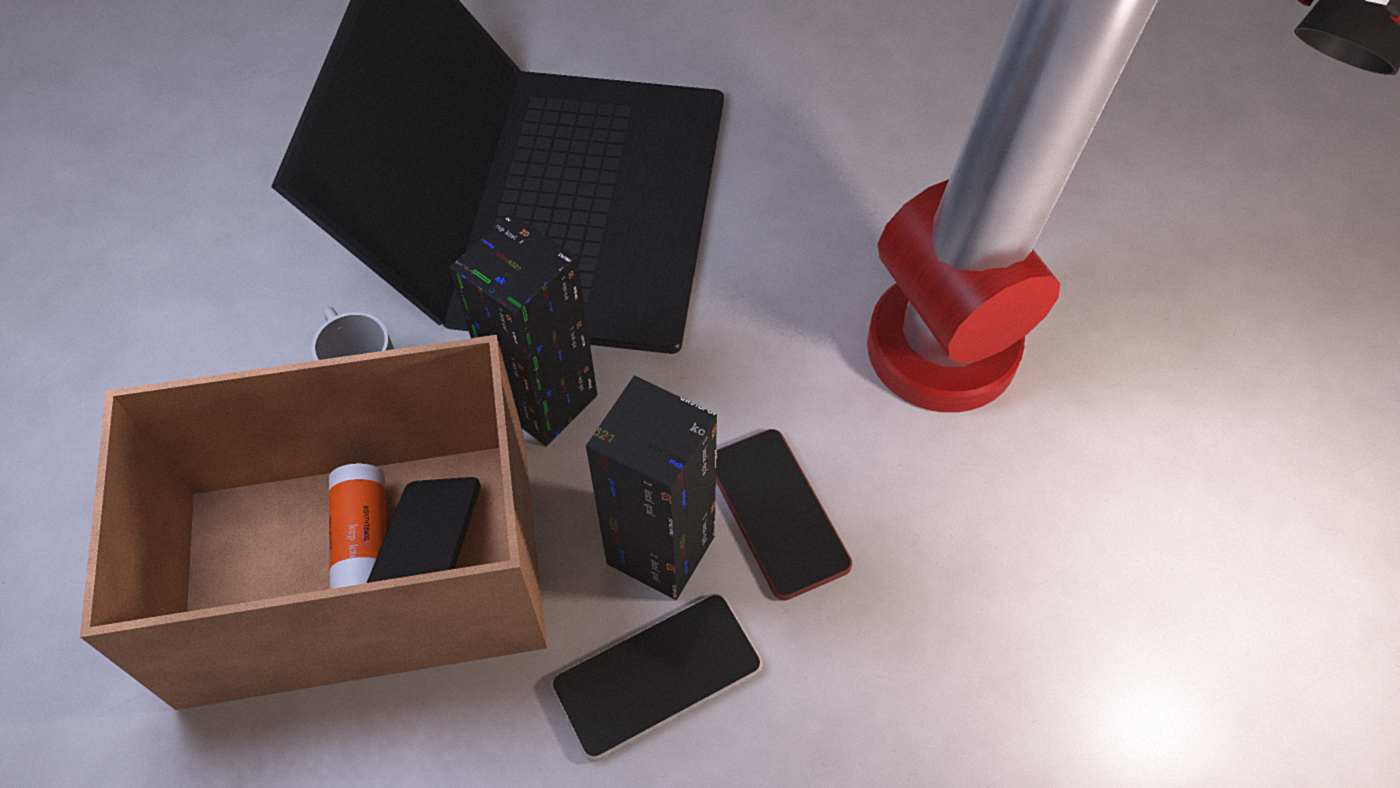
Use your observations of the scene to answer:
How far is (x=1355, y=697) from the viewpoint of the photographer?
95.1 centimetres

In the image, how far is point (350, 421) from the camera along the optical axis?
991mm

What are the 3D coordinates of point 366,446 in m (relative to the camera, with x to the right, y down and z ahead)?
(-0.291, 0.046, 1.029)

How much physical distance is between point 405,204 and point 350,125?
8.7 centimetres

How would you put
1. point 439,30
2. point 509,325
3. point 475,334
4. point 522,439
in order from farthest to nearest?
1. point 439,30
2. point 522,439
3. point 475,334
4. point 509,325

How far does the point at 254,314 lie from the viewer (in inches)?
45.32

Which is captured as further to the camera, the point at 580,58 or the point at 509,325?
the point at 580,58

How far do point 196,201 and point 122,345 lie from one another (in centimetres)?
18.2

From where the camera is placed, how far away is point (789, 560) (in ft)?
3.300

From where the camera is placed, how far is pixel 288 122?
1284mm

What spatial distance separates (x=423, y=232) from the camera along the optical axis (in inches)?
44.35

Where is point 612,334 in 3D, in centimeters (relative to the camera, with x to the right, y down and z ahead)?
(-8.3, -5.7, 112.3)

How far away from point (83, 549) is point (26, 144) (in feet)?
1.669

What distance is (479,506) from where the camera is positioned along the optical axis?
1039 millimetres

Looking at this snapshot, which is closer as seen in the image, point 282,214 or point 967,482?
point 967,482

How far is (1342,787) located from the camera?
914 mm

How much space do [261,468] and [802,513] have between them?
1.553ft
